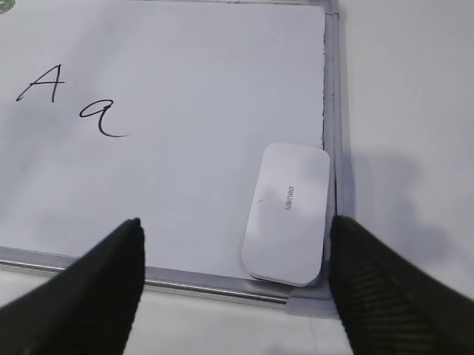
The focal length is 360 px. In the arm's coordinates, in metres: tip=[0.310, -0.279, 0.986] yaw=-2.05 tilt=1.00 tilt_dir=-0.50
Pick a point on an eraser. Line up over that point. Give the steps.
Eraser: pixel (288, 213)
Where the gripper would land: (224, 332)
Gap right in the picture ≈ 0.053 m
Gap up in the picture ≈ 0.085 m
Picture right, in the arm's axes = (cos(yaw), sin(yaw)) = (cos(-2.05), sin(-2.05)) = (-0.461, -0.887)
Picture up, in the arm's axes = (-sin(yaw), cos(yaw)) = (0.887, -0.461)
Move = gap right × picture right + gap up × picture up = 0.053 × (-0.461, -0.887) + 0.085 × (0.887, -0.461) = (0.051, -0.086) m
Target = tip + move = (0.310, -0.279) + (0.051, -0.086) = (0.361, -0.365) m
Distance to move = √(0.051² + (-0.086)²) = 0.100 m
Lined up already (within 0.02 m)? 0.100 ≥ 0.02, so no
